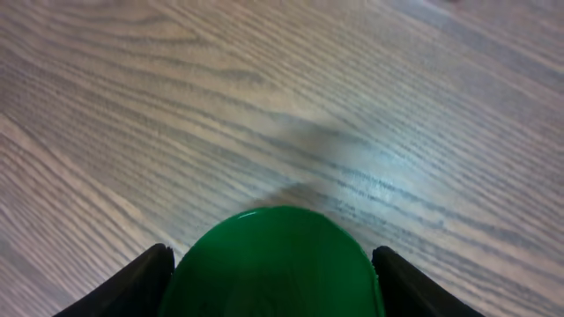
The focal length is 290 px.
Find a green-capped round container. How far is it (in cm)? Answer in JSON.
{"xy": [277, 264], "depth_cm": 8.5}
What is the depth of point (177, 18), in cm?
19.7
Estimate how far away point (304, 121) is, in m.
0.180
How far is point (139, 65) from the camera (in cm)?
19.7
